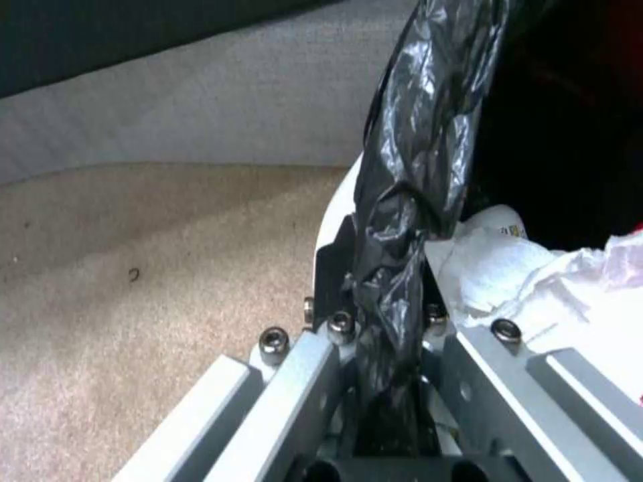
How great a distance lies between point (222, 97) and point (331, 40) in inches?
5.75

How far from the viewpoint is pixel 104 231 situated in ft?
1.53

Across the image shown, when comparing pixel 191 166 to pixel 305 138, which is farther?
pixel 191 166

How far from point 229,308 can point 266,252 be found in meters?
0.07

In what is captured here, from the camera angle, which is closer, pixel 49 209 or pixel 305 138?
pixel 305 138

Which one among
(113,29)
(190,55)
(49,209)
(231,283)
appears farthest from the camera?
(49,209)

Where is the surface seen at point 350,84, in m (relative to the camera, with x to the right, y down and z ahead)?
(0.032, -0.128, 0.346)

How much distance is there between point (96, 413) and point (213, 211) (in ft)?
0.75

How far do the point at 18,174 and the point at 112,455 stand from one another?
390mm

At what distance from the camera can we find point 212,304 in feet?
1.34

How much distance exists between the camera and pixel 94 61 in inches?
11.34

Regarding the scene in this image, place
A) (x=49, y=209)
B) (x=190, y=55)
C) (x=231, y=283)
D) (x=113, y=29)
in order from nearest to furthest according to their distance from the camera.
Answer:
(x=113, y=29) → (x=190, y=55) → (x=231, y=283) → (x=49, y=209)

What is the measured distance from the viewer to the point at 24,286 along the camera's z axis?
0.44m

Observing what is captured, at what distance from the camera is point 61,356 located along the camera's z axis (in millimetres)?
400

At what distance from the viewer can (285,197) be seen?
18.01 inches

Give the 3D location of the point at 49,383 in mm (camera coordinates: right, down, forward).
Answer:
(-328, 126, 389)

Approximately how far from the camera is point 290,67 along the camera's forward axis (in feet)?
1.11

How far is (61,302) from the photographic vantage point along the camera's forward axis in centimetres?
42.9

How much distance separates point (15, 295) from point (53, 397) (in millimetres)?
143

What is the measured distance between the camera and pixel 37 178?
0.52m

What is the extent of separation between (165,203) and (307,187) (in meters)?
0.21

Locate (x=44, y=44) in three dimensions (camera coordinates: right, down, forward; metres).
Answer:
(-0.231, -0.126, 0.268)

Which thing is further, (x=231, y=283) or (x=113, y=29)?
(x=231, y=283)
